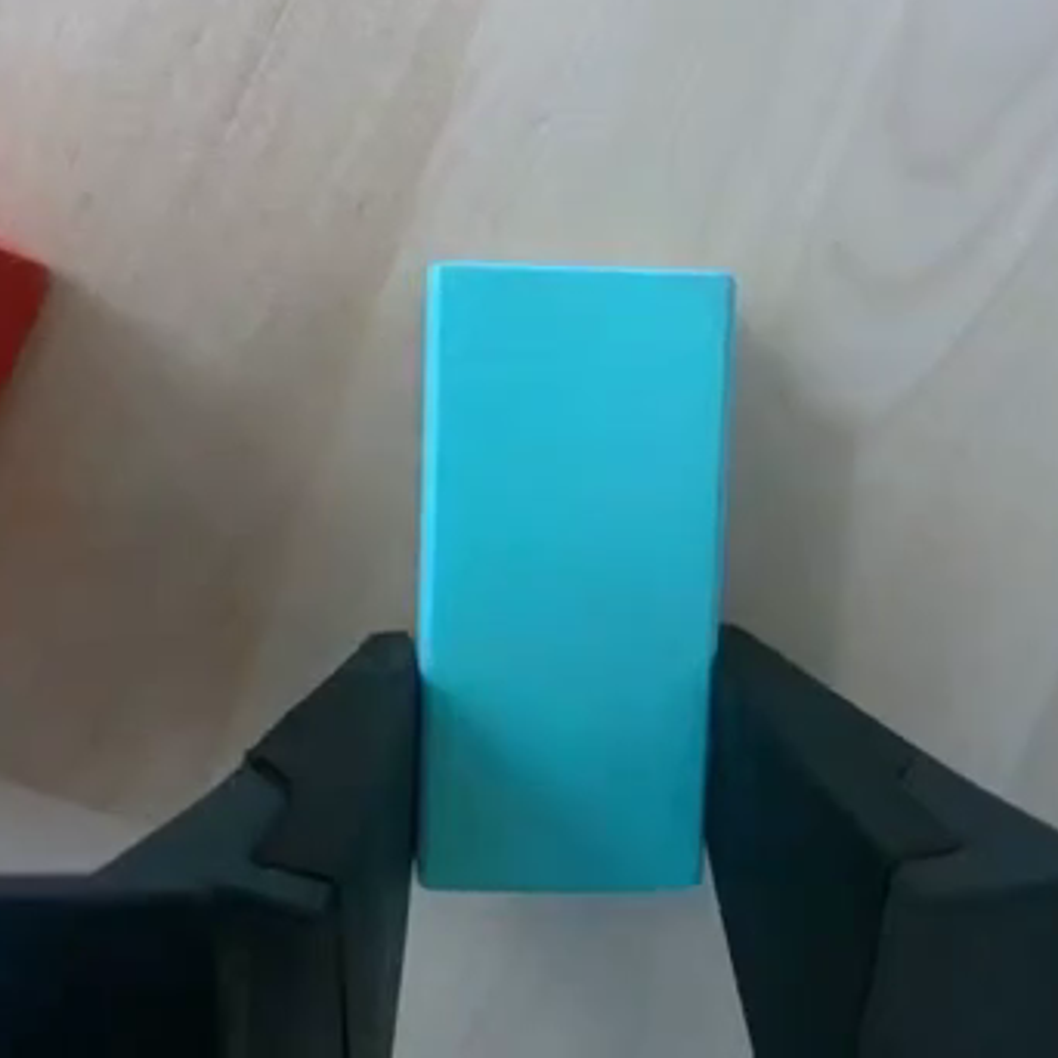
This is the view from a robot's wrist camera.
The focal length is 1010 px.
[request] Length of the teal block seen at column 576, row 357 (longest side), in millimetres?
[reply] The maximum extent of the teal block seen at column 576, row 357 is roughly 57 mm.
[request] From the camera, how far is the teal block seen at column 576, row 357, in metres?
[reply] Along the camera's viewing axis, the teal block seen at column 576, row 357 is 0.09 m out.
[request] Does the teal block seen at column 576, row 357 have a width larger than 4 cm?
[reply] No.
